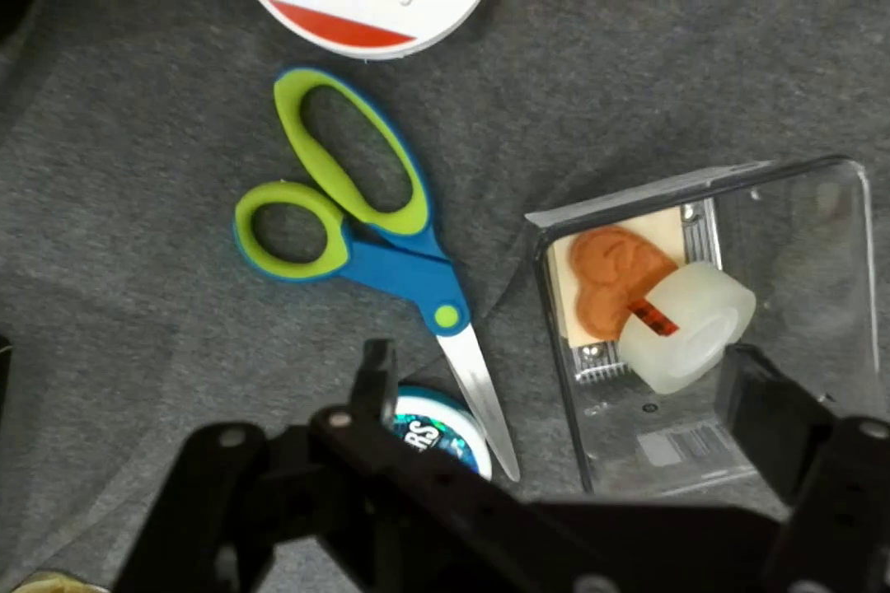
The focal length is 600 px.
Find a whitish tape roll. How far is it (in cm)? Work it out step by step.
Position in the image: (690, 325)
Opposite edges: (639, 377), (728, 276)
Size in pixels = sqrt((728 - 639)^2 + (377 - 276)^2) = 135 px
Actual size ≈ 5.3 cm
Distance from the camera = focal length * actual size / size in pixels = 600 * 5.3 / 135 = 23.6 cm
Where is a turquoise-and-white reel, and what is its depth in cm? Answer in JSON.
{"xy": [442, 431], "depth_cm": 27.0}
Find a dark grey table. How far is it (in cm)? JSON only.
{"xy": [145, 281], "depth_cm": 26.6}
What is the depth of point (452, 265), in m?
0.26
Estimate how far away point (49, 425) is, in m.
0.29
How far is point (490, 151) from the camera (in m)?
0.25
